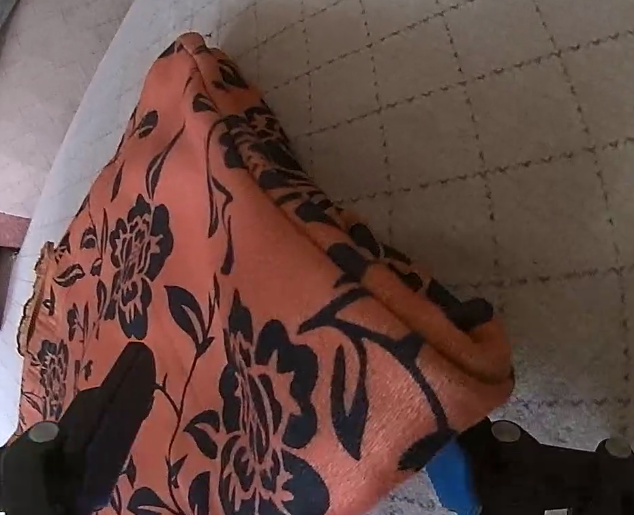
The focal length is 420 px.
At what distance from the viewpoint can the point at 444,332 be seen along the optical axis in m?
0.075

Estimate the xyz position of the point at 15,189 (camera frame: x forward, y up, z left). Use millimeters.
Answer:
(498, 96, 445)

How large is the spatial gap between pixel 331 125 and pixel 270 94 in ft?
0.146

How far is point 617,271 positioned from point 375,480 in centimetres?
7.4

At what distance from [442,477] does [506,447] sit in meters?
0.016

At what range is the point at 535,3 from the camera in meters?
0.102

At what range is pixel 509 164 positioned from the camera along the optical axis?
10.6 cm

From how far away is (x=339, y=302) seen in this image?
0.277 feet

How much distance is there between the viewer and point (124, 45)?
0.354 m

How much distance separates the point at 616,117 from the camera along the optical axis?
8.6 cm

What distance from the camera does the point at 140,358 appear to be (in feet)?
0.321

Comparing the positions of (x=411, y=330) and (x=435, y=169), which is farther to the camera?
(x=435, y=169)

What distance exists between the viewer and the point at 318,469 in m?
0.080

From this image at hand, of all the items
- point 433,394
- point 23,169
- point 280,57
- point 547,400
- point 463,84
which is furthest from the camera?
point 23,169

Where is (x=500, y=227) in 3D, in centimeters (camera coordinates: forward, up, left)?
(10.6, 0.7, -5.0)

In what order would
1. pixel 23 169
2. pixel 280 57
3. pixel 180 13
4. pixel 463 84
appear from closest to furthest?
1. pixel 463 84
2. pixel 280 57
3. pixel 180 13
4. pixel 23 169

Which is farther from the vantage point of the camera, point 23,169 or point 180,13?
point 23,169

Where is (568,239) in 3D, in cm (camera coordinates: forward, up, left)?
(9.3, 0.3, -6.5)

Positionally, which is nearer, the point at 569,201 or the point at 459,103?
the point at 569,201

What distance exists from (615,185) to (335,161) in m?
0.096

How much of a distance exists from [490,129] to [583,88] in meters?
0.032

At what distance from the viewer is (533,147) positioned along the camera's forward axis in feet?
0.334
